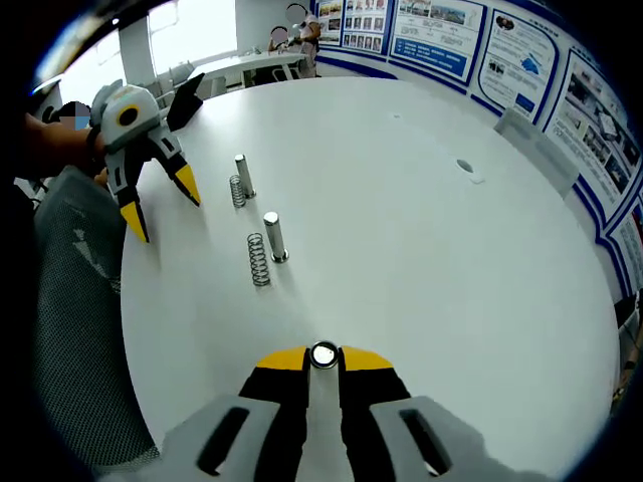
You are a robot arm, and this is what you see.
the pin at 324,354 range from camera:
10.6 centimetres.
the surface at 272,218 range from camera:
15.5 centimetres.
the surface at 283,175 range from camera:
27.3 centimetres.
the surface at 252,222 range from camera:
22.6 centimetres.
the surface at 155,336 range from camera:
14.6 centimetres.
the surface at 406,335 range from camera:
16.6 centimetres.
